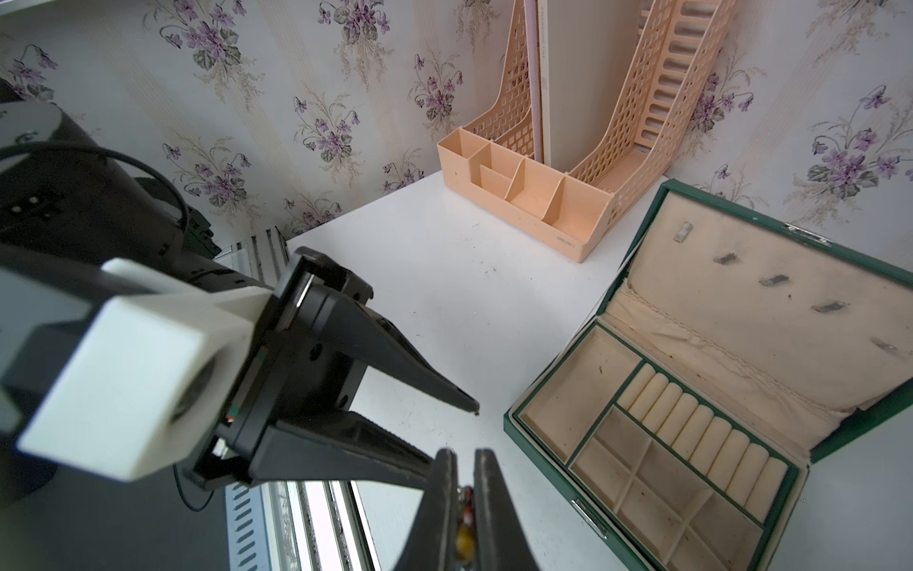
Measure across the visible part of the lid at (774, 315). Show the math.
True size ≈ 17.7 cm
Opposite edges: (730, 410), (814, 234)
Size in pixels = √((814 - 730)² + (410 - 234)²) = 195 px
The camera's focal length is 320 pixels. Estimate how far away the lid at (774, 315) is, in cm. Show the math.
Distance = focal length × true size / size in pixels = 320 × 17.7 / 195 = 29.0 cm
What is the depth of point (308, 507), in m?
0.37
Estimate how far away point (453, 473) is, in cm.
8.4
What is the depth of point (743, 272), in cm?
30.5
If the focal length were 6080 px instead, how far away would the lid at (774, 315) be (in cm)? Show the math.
Distance = focal length × true size / size in pixels = 6080 × 17.7 / 195 = 551.9 cm
